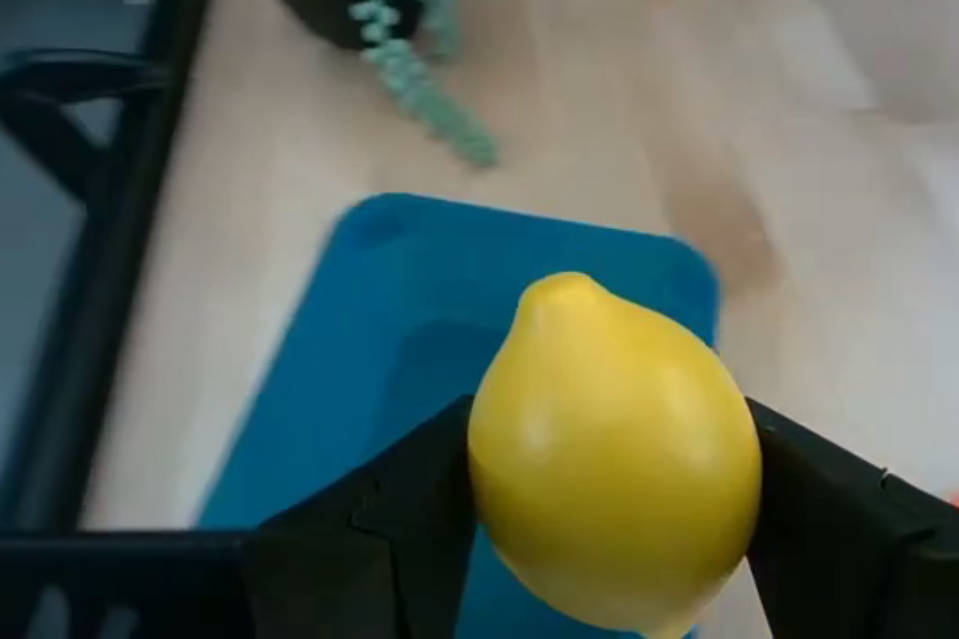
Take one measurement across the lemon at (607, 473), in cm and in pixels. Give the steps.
True size ~ 4.2 cm
Endpoints: (545, 600), (681, 326)
Size in the image = sqrt((681 - 545)**2 + (600 - 326)**2) = 306 px
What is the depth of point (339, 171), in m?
0.29
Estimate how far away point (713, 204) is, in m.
0.29
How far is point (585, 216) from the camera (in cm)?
28.2
